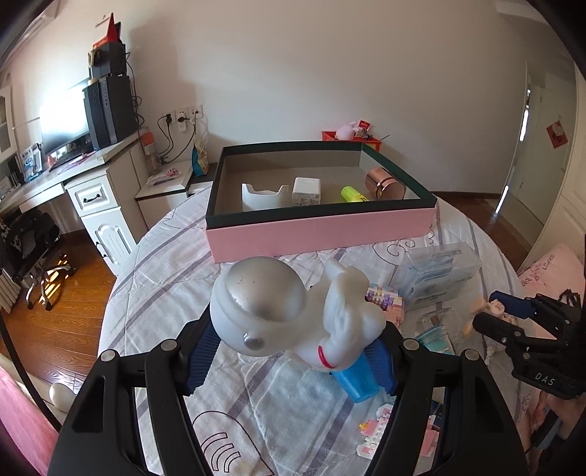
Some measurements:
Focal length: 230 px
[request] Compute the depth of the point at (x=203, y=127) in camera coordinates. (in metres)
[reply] 1.176 metres
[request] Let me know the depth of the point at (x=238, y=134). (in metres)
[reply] 1.258 metres
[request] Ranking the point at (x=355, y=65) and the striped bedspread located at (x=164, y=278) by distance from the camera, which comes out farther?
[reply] the point at (x=355, y=65)
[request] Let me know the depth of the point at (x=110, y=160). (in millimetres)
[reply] 754 millimetres
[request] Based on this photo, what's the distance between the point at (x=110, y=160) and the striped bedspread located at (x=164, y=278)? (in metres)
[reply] 0.959 metres
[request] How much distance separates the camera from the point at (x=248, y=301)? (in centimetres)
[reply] 8.1 centimetres
